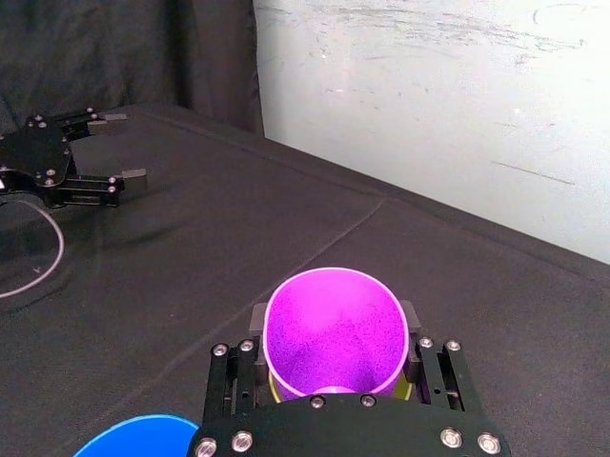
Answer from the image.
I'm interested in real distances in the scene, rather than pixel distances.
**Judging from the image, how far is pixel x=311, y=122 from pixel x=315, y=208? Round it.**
52 centimeters

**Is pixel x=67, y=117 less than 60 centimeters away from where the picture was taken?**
Yes

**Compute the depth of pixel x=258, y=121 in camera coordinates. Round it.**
82 centimeters

